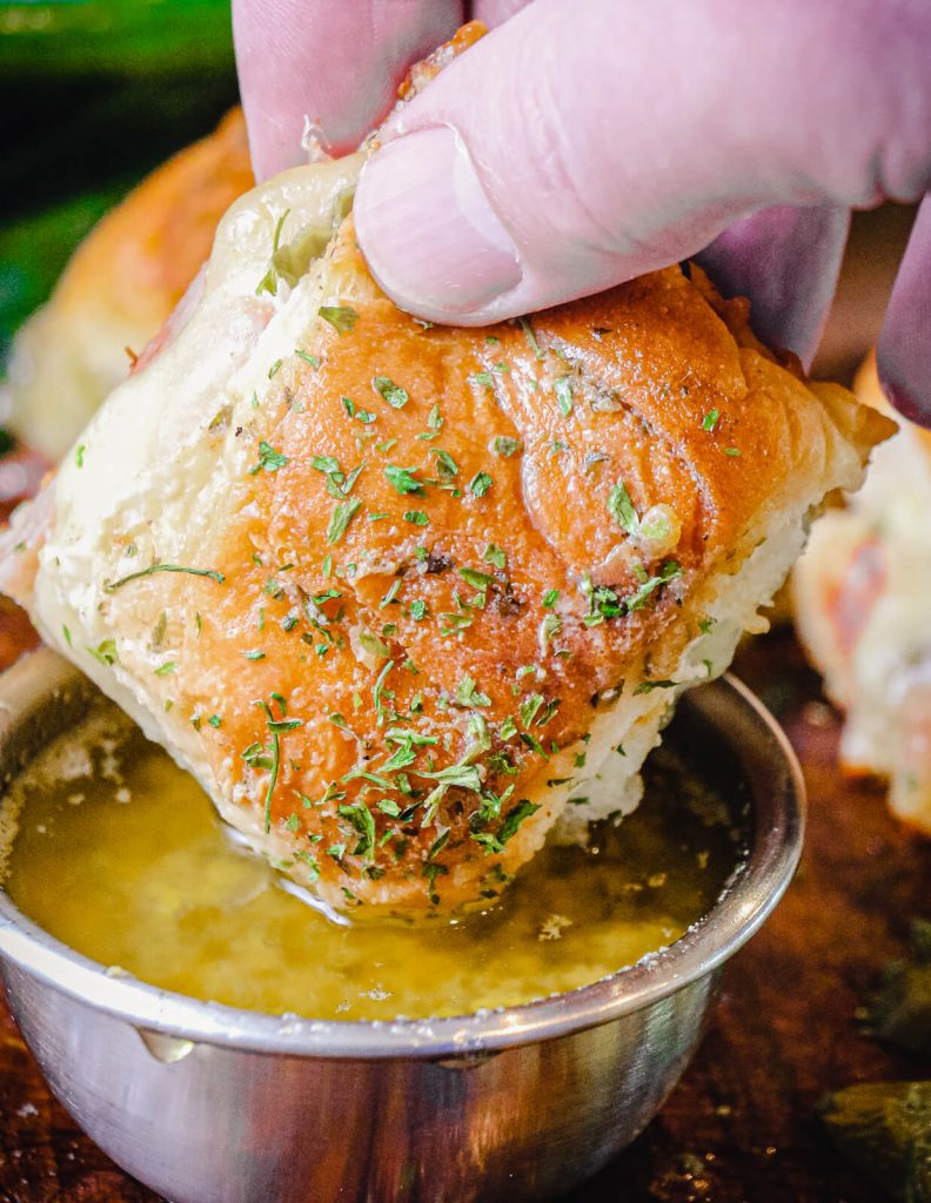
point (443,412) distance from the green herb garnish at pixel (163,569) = 33 millimetres
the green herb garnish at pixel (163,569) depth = 187 millimetres
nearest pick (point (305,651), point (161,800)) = point (305,651)
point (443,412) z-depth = 184 millimetres
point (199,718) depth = 187 millimetres
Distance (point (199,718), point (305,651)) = 13 millimetres
